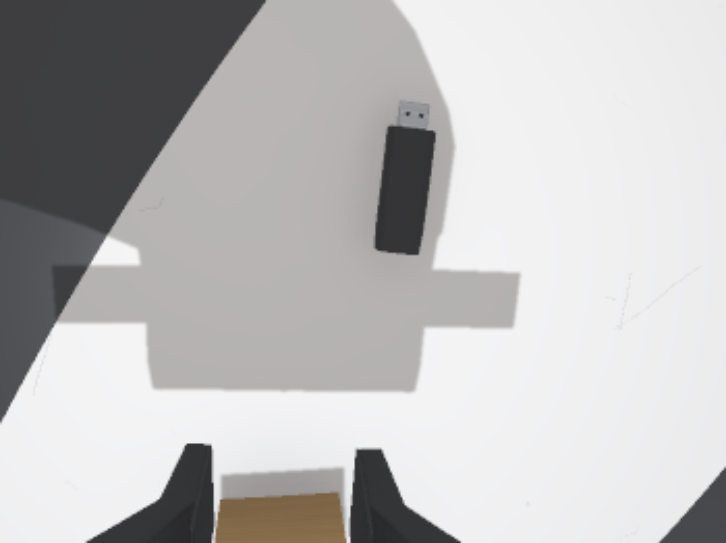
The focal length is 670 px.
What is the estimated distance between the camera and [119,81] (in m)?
0.167

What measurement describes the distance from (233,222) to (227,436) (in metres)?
0.065

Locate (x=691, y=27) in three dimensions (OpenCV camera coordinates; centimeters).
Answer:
(10.3, -7.7, 18.2)

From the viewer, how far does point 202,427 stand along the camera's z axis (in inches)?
7.54

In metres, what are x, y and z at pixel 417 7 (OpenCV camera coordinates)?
(0.016, -0.072, 0.172)

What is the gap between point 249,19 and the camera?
16.8cm

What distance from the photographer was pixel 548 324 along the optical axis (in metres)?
0.198

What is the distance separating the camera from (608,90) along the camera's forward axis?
18.4cm

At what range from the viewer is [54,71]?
6.43 inches

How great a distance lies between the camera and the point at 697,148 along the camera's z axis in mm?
191

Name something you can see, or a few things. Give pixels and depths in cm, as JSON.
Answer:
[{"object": "plug", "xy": [405, 181], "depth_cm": 17.5}, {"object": "cube", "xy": [281, 539], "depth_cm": 17.6}]

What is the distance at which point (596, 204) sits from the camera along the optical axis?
0.627ft
